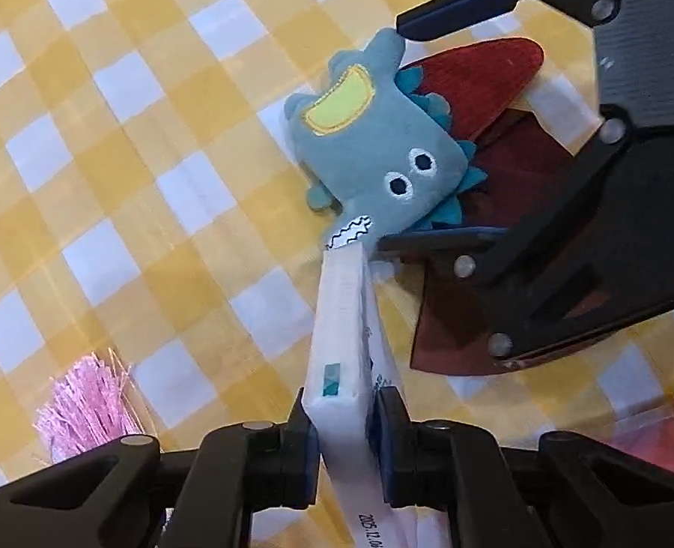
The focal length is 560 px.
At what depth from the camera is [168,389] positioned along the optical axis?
0.228 metres

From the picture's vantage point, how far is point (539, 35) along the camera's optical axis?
255 millimetres

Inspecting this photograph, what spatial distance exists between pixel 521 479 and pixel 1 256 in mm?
241

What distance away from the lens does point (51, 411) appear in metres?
0.221

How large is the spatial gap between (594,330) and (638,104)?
6.2 centimetres

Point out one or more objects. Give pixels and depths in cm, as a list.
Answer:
- white tissue pack (345, 354): 13.1 cm

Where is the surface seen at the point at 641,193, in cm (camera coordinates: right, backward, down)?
(7.9, -12.9, -2.1)

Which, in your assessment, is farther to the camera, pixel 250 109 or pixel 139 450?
pixel 250 109

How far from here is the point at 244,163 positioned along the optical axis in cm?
24.0

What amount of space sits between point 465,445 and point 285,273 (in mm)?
150

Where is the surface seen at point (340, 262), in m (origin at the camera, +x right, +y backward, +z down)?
(0.001, -0.173, -0.003)

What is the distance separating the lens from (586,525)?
0.219 ft

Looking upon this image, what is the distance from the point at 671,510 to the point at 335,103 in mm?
189

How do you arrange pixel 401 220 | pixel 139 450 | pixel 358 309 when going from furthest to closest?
1. pixel 401 220
2. pixel 358 309
3. pixel 139 450

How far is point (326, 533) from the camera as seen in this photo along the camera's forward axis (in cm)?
22.5

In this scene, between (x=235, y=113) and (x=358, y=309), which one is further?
(x=235, y=113)

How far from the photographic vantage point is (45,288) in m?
0.230

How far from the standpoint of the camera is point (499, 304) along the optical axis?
161 millimetres
